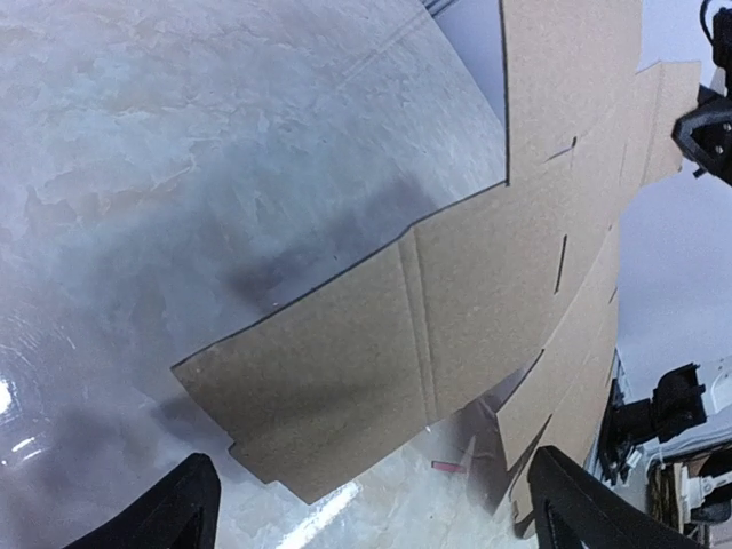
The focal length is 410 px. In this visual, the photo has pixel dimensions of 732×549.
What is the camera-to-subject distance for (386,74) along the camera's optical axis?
0.364 metres

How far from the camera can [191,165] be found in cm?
17.5

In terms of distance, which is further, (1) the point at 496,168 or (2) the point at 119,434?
(1) the point at 496,168

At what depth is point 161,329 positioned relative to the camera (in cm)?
14.0

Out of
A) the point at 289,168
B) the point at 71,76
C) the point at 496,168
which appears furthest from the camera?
the point at 496,168

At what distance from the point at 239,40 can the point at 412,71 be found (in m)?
0.245

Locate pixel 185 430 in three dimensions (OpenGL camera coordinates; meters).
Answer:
(-0.067, -0.057, -0.132)

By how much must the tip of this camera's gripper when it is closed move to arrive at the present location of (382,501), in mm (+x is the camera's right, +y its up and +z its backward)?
(6, -63, -87)

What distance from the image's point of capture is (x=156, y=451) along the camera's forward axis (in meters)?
0.121

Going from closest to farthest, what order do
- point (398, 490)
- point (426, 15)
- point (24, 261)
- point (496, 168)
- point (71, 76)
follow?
point (24, 261) < point (71, 76) < point (398, 490) < point (496, 168) < point (426, 15)

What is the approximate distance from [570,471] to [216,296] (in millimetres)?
144

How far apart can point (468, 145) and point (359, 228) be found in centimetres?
26.7

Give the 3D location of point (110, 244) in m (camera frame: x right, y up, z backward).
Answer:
(-0.100, 0.012, -0.135)

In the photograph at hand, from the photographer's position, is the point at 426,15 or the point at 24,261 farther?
the point at 426,15

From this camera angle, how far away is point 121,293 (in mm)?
133

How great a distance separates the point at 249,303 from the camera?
173mm

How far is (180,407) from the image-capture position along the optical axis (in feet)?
0.440

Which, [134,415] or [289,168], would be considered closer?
[134,415]

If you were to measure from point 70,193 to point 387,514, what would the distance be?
20.6cm

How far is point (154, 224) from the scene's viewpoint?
152mm

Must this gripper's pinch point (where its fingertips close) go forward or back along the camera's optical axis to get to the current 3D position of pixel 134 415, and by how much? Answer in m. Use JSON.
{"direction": "forward", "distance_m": 0.026}

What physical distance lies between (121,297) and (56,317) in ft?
0.089

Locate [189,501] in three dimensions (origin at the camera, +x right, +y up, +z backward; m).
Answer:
(-0.041, -0.052, -0.077)

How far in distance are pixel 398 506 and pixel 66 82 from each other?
26.6cm

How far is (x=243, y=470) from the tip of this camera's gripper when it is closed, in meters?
0.073

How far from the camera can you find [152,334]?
137mm

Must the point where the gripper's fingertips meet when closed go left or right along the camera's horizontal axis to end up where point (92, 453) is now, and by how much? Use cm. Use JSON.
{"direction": "left", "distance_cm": 9.3}
